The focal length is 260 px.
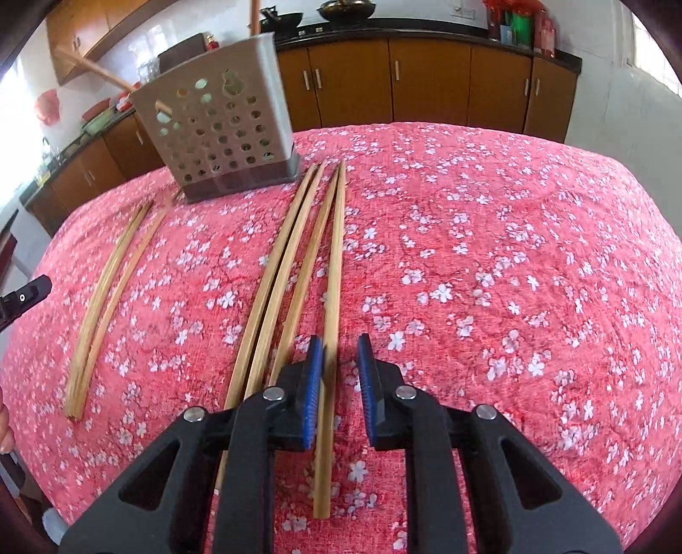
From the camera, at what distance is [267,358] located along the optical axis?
0.436 feet

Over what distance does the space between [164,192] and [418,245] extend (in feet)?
1.035

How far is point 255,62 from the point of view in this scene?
139 mm

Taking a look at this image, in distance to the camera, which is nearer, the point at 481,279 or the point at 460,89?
the point at 481,279

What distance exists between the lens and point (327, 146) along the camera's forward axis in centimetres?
27.3

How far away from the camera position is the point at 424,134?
275 mm

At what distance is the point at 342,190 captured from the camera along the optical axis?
21.1cm

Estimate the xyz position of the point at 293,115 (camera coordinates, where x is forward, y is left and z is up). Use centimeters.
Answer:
(118.0, 24.4, 84.9)

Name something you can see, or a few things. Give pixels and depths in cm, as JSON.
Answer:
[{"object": "grey perforated utensil holder", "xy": [222, 128], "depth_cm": 18.5}]

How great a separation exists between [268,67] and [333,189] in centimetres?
12.0

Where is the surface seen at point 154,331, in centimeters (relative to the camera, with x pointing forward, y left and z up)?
(15.0, 13.2, -3.9)

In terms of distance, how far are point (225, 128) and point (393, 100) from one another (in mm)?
1248

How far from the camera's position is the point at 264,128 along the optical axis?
0.633 feet

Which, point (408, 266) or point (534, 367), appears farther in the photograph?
point (408, 266)

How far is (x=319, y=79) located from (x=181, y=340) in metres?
1.332

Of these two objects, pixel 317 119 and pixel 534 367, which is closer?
pixel 534 367

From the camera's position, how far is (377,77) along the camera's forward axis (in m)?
1.002

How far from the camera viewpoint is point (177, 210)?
240mm
